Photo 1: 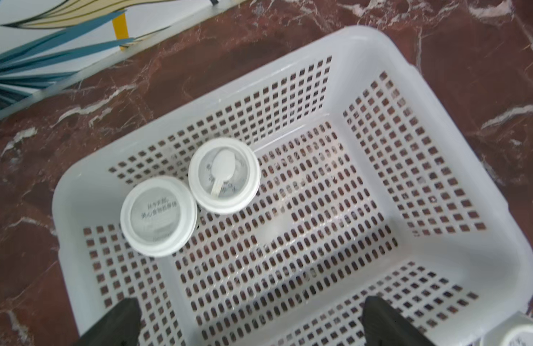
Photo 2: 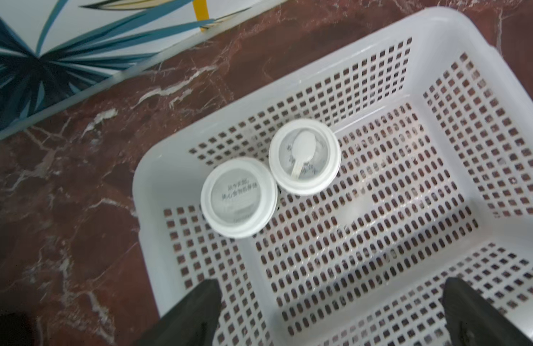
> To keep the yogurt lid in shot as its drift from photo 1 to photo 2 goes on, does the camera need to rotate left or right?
right
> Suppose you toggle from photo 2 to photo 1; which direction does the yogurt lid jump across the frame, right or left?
left
